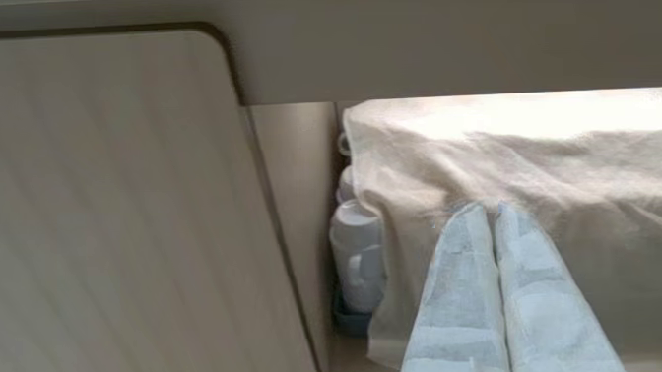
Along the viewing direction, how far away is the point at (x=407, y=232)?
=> 75.1 centimeters
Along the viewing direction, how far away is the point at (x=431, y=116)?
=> 81.8 centimeters
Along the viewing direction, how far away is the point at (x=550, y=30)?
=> 47.0 centimeters
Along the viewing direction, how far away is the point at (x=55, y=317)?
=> 71.7 centimeters
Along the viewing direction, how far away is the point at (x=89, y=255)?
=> 65.2 centimeters
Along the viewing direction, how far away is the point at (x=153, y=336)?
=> 72.1 centimeters
